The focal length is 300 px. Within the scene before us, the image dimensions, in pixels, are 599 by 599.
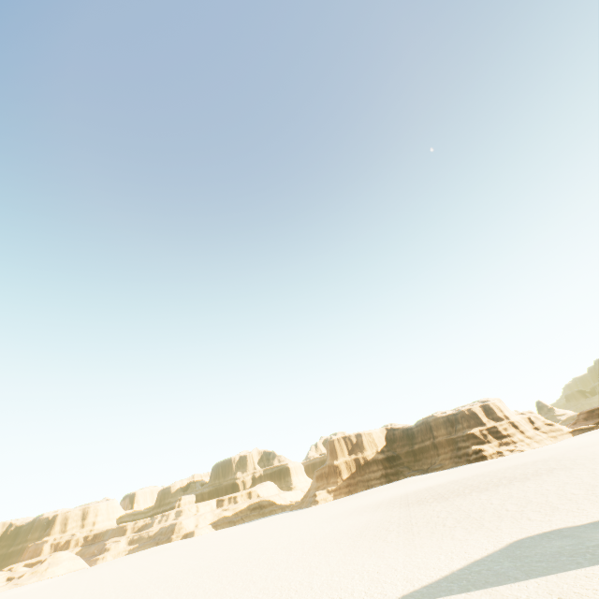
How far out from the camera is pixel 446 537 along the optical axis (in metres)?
15.1

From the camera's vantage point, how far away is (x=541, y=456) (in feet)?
155

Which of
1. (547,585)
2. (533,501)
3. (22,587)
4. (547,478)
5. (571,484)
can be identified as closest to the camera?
(547,585)

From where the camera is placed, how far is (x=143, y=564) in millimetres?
46500

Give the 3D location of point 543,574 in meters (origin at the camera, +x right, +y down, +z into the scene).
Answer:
(6.99, 7.87, 8.59)

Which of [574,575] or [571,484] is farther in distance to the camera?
[571,484]

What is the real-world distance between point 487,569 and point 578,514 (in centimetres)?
682

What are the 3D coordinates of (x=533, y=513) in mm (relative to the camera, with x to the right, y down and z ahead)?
(11950, 10901, 15266)

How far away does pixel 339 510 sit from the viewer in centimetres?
4841

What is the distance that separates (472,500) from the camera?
2412cm

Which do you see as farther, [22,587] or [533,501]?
[22,587]

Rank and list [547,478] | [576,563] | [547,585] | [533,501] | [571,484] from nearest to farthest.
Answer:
[547,585] → [576,563] → [533,501] → [571,484] → [547,478]

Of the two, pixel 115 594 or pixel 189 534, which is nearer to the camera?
pixel 115 594

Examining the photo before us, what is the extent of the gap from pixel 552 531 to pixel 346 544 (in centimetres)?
1305

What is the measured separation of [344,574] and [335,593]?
2.59 metres

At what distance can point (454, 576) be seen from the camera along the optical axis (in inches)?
400

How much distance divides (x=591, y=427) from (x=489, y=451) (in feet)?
87.9

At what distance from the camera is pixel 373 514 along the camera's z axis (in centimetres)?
3200

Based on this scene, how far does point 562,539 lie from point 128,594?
30.1 meters

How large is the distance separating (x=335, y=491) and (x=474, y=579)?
266 feet

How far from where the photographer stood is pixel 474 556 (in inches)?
452

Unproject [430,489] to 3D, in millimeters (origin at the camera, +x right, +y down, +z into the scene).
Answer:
(18166, 26312, 41375)

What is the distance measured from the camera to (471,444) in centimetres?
7412
